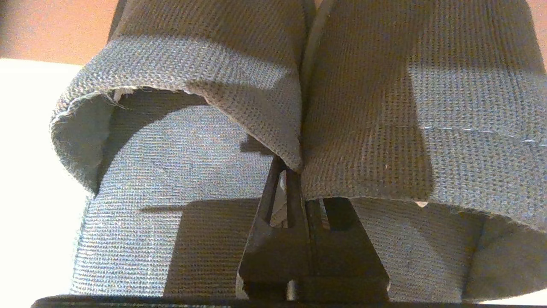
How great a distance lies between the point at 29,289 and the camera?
204mm

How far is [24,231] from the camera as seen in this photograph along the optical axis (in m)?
0.199

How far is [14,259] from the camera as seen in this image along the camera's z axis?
20.4 centimetres

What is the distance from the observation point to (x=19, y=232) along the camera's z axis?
0.653ft
